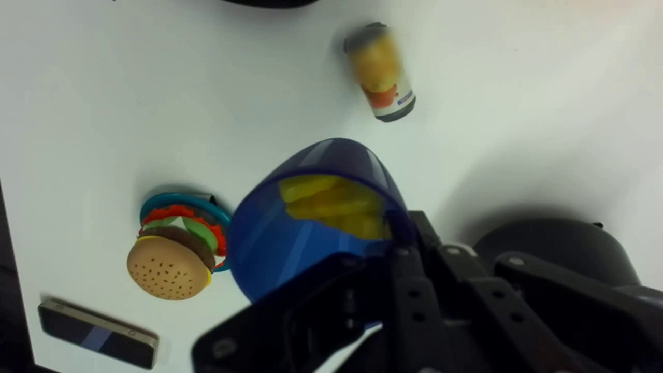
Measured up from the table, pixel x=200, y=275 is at 2.2 inches.
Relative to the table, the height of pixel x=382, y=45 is 1.0 inches.
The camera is 9.5 inches above the table.
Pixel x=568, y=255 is 1.9 inches above the table.
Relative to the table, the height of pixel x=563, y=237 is 1.2 inches.
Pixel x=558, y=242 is 1.4 inches above the table.
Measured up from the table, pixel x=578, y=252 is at 1.8 inches.
